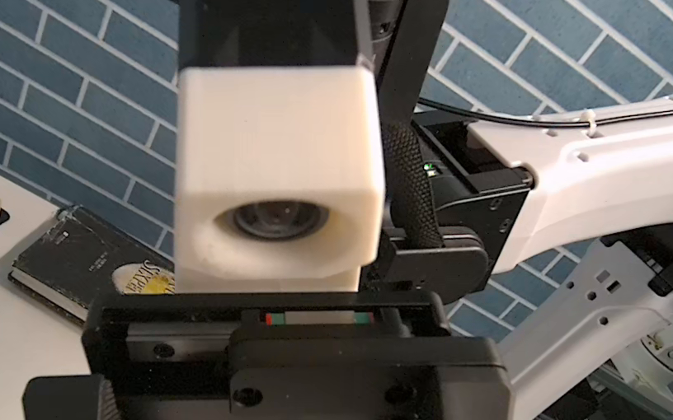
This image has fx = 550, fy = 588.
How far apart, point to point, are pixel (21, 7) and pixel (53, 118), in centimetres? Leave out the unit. 11
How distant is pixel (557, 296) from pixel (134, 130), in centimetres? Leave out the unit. 49
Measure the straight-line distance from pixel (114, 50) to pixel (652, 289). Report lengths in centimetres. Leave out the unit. 56
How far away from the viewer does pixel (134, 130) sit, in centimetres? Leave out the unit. 66
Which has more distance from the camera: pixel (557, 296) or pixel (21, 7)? pixel (21, 7)
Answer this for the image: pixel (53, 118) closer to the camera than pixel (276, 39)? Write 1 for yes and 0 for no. 0
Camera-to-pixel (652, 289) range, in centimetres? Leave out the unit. 39
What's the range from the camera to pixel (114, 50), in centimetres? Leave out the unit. 63
